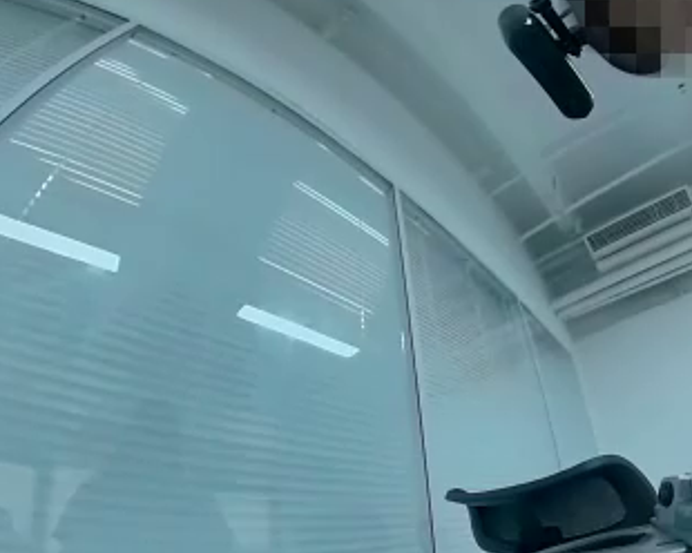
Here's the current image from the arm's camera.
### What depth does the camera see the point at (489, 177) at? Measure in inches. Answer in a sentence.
The point at (489, 177) appears at a camera distance of 102.5 in.

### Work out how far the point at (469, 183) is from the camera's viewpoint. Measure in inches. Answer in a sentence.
From the lens, the point at (469, 183) is about 94.7 in away.

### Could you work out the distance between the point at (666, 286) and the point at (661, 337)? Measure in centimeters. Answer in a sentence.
The point at (666, 286) and the point at (661, 337) sit about 49.6 cm from each other.

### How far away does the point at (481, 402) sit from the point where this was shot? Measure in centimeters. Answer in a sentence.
Along the camera's viewing axis, the point at (481, 402) is 102.6 cm out.

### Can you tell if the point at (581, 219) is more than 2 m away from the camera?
Yes

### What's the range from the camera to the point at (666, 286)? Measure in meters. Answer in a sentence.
The z-distance from the camera to the point at (666, 286) is 2.248 m.

